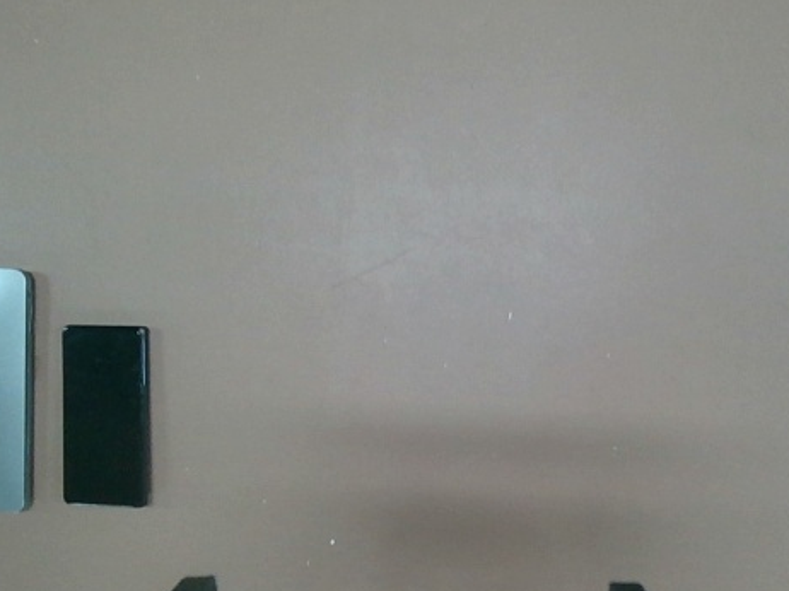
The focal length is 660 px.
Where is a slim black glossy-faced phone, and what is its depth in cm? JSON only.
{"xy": [108, 429], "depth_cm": 56.7}
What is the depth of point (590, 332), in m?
0.561
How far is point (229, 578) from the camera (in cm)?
58.4
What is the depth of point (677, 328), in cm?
55.9
